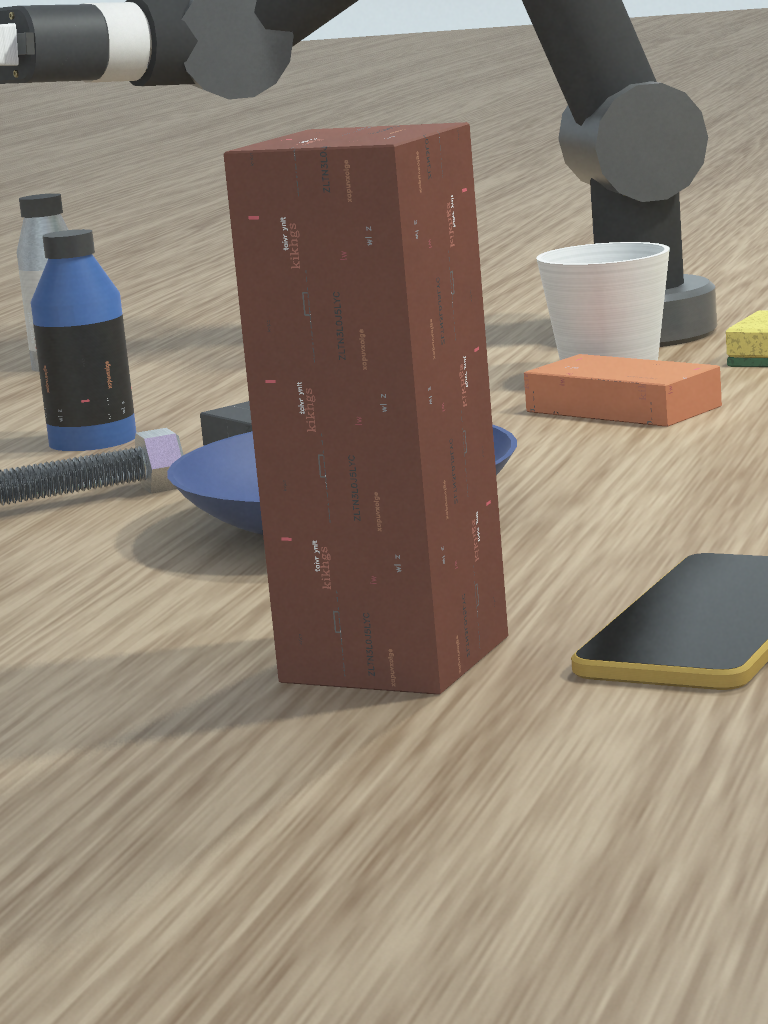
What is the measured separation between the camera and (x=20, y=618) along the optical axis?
39.94 inches

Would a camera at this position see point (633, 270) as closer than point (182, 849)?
No

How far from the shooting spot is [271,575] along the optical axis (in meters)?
0.883

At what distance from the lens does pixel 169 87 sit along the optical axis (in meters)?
4.524

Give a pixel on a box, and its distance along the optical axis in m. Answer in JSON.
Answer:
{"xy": [623, 389], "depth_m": 1.282}

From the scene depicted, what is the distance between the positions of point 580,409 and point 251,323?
48.1cm

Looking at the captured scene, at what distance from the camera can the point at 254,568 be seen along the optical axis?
3.479 ft

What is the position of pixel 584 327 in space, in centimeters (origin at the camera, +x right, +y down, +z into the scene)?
(12.4, -11.4, 137.4)

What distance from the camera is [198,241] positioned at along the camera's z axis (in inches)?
87.02

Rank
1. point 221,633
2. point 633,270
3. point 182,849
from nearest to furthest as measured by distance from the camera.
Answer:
point 182,849 < point 221,633 < point 633,270

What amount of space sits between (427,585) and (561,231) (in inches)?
49.10

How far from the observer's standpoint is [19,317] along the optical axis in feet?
6.065

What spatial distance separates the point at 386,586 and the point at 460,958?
239 millimetres

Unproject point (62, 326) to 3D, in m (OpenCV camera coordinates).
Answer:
(-0.191, -0.110, 1.320)

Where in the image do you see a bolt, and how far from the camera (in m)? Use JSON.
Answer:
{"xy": [97, 470], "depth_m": 1.209}

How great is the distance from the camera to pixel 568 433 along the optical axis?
1.274m

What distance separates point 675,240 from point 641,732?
2.462 ft

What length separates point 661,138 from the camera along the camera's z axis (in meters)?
1.465

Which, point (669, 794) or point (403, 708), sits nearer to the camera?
point (669, 794)
